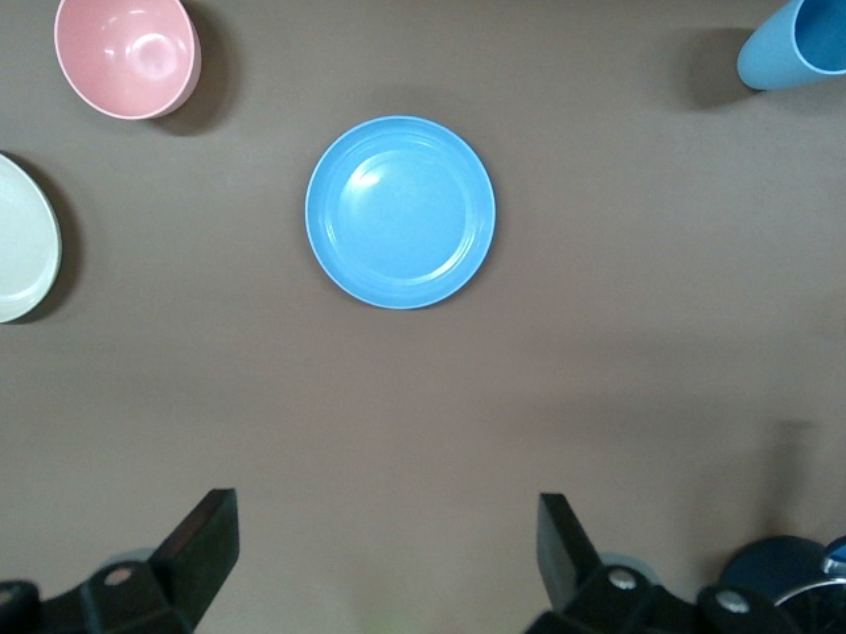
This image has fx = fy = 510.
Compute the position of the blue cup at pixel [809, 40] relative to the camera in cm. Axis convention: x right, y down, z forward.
(36.1, -26.3, 47.9)
